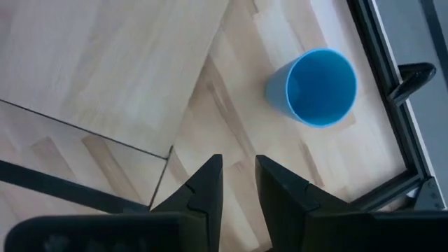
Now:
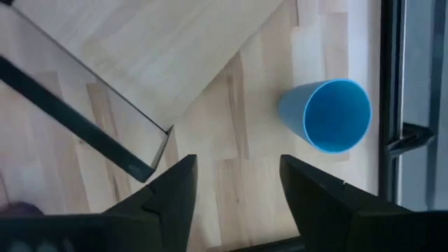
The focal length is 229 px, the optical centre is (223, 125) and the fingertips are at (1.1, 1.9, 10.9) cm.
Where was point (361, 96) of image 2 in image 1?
[339, 60]
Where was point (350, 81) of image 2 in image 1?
[321, 49]
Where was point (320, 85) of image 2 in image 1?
[293, 63]
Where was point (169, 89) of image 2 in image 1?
[155, 115]
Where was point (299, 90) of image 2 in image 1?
[279, 73]
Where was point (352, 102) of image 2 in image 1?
[333, 68]
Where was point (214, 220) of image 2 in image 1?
[243, 221]
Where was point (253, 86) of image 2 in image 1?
[235, 84]
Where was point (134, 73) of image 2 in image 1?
[118, 112]
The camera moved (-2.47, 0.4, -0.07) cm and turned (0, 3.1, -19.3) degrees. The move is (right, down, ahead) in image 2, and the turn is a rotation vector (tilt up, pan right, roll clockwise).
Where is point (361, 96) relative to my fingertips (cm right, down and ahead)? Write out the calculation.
Same point in image 1: (339, 60)
Lens distortion: small
With the camera's turn undone = (339, 60) rotated by (0, -3.1, 19.3) degrees = (338, 101)
Parallax in x = 338 - 361 = -23 px
Pixels from centre = 338 - 223 = 115 px
Depth = (focal length * move right - pixels from centre * move ahead) / parallax = (229 * (-2.47) - 115 * (-0.07)) / (-23) = (-565.63 - (-8.05)) / (-23) = -557.58 / (-23) = 24.2 cm
Right of the camera ≈ 14.8 cm
Down from the camera ≈ -3.1 cm
Offset = (right, down, depth) - fingertips = (14.8, -3.1, 24.2) - (1.1, 1.9, 10.9) = (13.7, -5.0, 13.3) cm
Between the fingers? no
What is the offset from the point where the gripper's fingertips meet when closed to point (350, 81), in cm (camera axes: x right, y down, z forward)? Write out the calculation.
Same point in image 1: (321, 49)
Lens distortion: small
With the camera's turn undone = (321, 49) rotated by (0, -3.1, 19.3) degrees = (326, 85)
Parallax in x = 326 - 350 = -24 px
Pixels from centre = 326 - 223 = 103 px
Depth = (focal length * move right - pixels from centre * move ahead) / parallax = (229 * (-2.47) - 103 * (-0.07)) / (-24) = (-565.63 - (-7.21)) / (-24) = -558.42 / (-24) = 23.3 cm
Right of the camera ≈ 13.1 cm
Down from the camera ≈ -4.5 cm
Offset = (right, down, depth) - fingertips = (13.1, -4.5, 23.3) - (1.1, 1.9, 10.9) = (12.0, -6.4, 12.4) cm
Between the fingers? no
